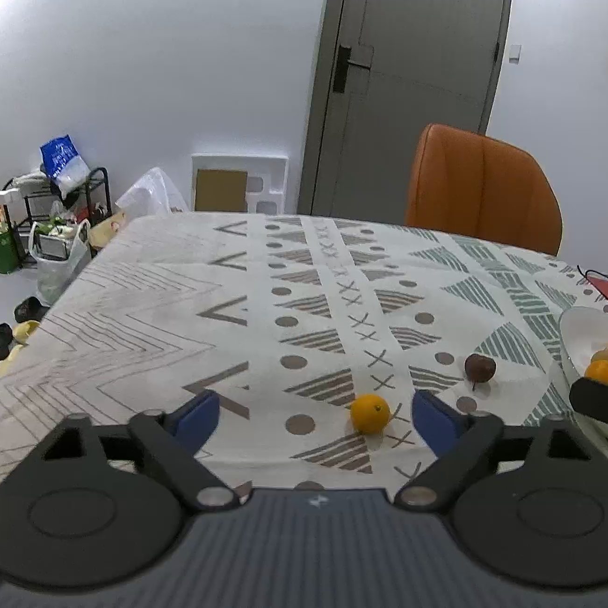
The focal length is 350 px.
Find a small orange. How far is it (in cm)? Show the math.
Position in the image: (369, 413)
Edge pixels: (350, 416), (391, 411)
Apparent span = sqrt((391 - 350)^2 + (416 - 411)^2) = 41 px
Physical span ≈ 2.5 cm
Depth = focal length * physical span / apparent span = 350 * 2.5 / 41 = 21.3 cm
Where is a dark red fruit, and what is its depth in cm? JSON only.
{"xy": [479, 367], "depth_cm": 25.2}
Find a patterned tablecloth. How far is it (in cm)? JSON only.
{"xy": [144, 300], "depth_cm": 28.4}
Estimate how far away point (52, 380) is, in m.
0.195
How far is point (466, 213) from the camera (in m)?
0.735
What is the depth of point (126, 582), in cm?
3.4
